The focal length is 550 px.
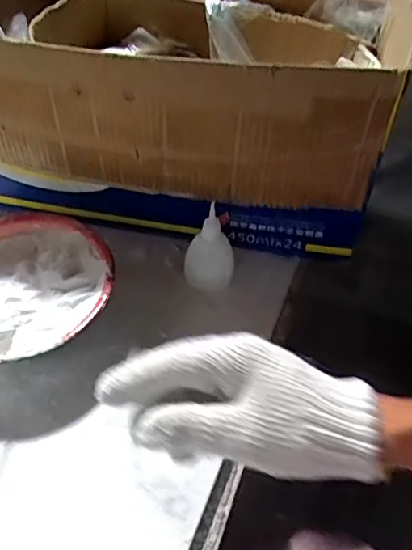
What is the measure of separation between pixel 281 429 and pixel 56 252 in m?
0.29

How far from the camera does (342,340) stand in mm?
1384

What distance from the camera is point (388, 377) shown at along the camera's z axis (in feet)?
4.56

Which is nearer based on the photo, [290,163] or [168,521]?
[168,521]

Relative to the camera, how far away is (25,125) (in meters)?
0.49

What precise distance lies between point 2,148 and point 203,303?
245 millimetres

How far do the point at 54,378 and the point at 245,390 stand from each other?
219mm

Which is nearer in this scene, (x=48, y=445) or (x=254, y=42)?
(x=48, y=445)

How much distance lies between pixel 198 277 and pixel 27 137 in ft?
0.68

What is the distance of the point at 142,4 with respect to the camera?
0.65 metres

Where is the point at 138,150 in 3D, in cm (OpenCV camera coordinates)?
(-6.0, -11.0, 48.5)

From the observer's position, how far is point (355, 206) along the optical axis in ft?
1.64

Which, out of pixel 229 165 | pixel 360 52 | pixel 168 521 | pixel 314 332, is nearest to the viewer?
pixel 168 521

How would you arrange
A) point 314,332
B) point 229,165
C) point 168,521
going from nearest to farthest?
point 168,521, point 229,165, point 314,332

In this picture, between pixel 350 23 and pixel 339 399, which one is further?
pixel 350 23

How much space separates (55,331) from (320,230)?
261 millimetres

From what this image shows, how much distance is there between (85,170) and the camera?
0.52 meters

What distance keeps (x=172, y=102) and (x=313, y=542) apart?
38.9cm

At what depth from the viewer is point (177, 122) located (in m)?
0.46

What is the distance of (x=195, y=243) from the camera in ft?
1.65

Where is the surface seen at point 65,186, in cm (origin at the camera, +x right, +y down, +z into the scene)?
(-14.1, -8.8, 54.3)

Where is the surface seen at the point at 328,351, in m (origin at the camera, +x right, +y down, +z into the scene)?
(0.301, 0.188, 1.389)

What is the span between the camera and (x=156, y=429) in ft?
0.97
